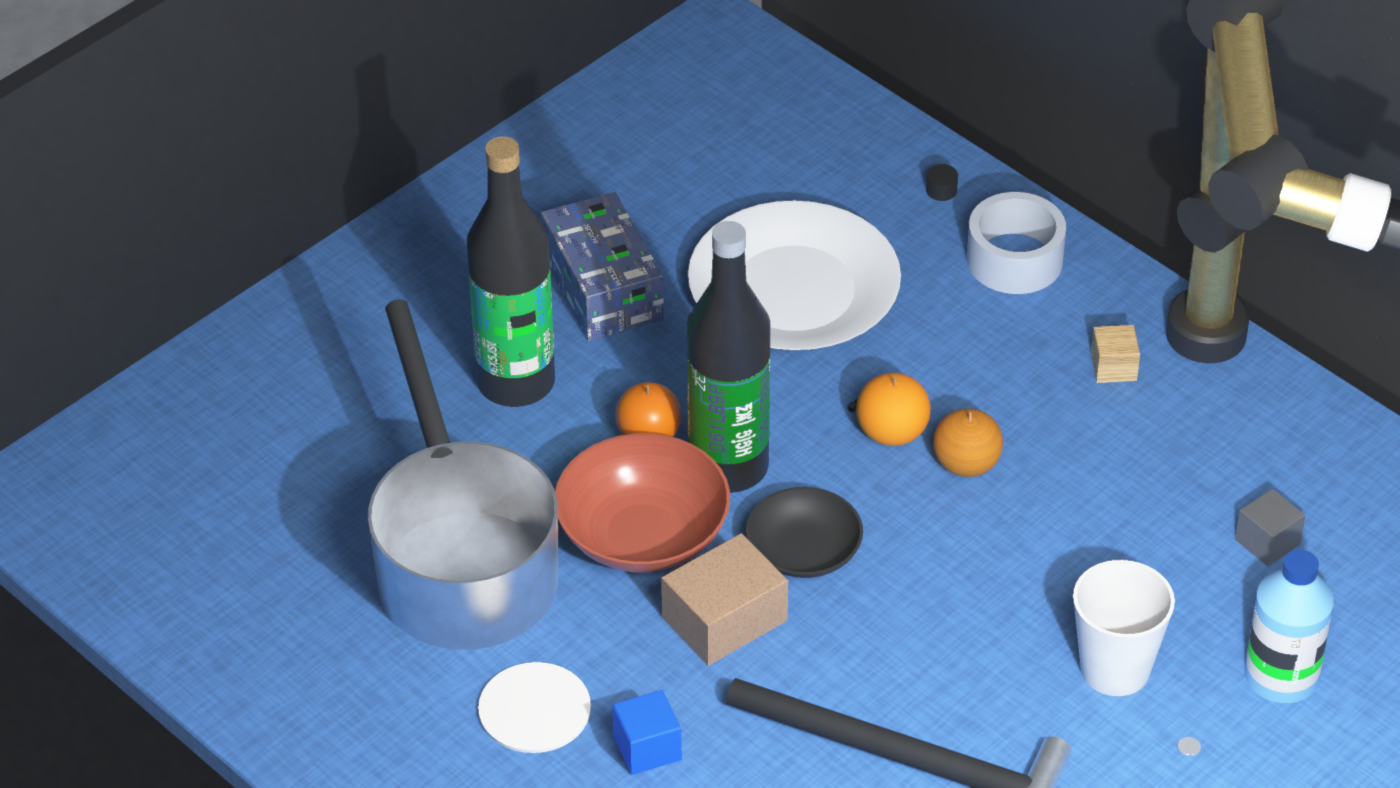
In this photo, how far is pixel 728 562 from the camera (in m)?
3.286

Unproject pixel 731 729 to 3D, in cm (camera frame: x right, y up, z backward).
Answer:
(2.8, -29.6, -322.8)

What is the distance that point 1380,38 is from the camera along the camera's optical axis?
11.026 ft

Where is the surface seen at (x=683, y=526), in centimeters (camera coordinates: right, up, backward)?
(-1.5, -12.3, -338.6)

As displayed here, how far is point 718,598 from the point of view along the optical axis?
3.257 meters

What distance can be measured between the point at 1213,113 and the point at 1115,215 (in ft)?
1.529

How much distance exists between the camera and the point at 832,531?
3.380m

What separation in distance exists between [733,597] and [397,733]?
321 mm

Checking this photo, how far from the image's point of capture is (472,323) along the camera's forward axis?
346.0 centimetres

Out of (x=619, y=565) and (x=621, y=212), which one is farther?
(x=621, y=212)

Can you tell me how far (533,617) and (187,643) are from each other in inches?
12.30

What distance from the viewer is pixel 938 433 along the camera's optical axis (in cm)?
341.1

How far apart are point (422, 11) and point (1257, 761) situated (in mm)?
1098

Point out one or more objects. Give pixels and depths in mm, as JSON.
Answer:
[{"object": "bowl", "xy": [642, 501], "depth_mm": 3408}, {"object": "box", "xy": [603, 266], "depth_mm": 3542}]

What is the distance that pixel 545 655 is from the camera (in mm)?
3287

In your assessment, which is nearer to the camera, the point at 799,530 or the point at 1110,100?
the point at 799,530

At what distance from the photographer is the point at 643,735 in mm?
3164
